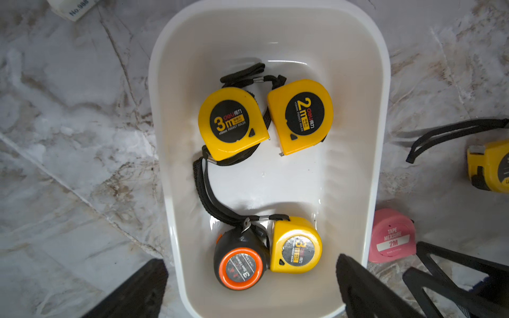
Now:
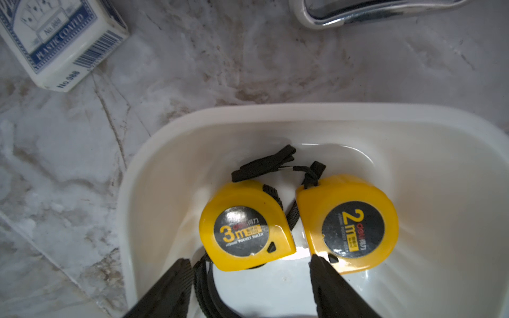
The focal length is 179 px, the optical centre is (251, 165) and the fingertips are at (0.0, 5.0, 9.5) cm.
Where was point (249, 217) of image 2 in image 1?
[234, 108]
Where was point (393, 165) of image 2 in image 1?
[330, 73]
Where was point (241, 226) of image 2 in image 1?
[229, 117]
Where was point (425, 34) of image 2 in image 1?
out of view
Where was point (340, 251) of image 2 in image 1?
[298, 130]
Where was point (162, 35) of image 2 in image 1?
out of view
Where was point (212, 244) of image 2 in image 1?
[208, 134]
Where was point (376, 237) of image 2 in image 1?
[320, 118]
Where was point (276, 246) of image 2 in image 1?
[255, 131]
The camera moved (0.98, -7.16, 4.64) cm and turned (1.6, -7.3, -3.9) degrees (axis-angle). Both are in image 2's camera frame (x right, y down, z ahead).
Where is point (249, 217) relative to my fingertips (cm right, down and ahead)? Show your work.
Same point in image 1: (234, 108)
Lens distortion: small, but non-square pixels can throw off triangulation
Depth by eye ~ 11.1 cm
Right of the camera ~ -0.1 cm
Down from the camera ~ 3.0 cm
Offset = (right, down, depth) - fingertips = (-0.1, 3.0, 11.1) - (0.0, 5.0, 9.5) = (-0.1, -2.0, 1.6) cm
Would the fingertips close on that exact spot? no
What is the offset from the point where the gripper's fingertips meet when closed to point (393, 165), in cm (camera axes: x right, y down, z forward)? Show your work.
Same point in image 1: (330, 73)
Lens distortion: small, but non-square pixels can throw off triangulation
Depth by eye ~ 11.8 cm
Right of the camera = (x - centre x) * depth / focal length = (393 - 251) * 11.8 / 179 = 9.4 cm
Down from the camera = (y - centre y) * depth / focal length = (165 - 165) * 11.8 / 179 = 0.0 cm
Offset = (right, down, depth) - fingertips = (9.4, 0.0, 11.8) - (0.0, 5.0, 9.5) = (9.4, -5.0, 2.3) cm
Would the fingertips close on that exact spot? no
